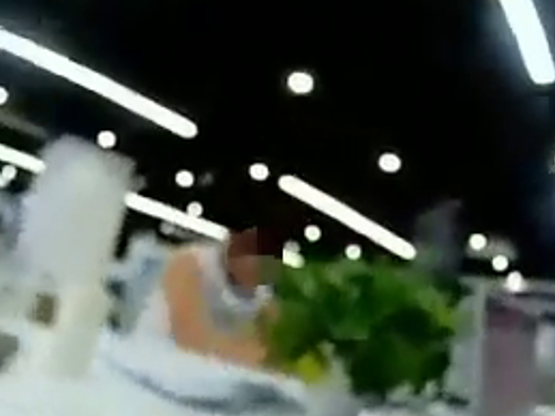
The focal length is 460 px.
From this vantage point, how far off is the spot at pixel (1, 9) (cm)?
323 cm
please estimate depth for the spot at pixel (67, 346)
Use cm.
55 cm
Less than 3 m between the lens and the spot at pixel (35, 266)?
No
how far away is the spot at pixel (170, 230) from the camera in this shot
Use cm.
581 cm
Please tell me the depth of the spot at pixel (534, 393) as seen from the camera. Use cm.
81 cm
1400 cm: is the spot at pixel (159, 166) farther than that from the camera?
No
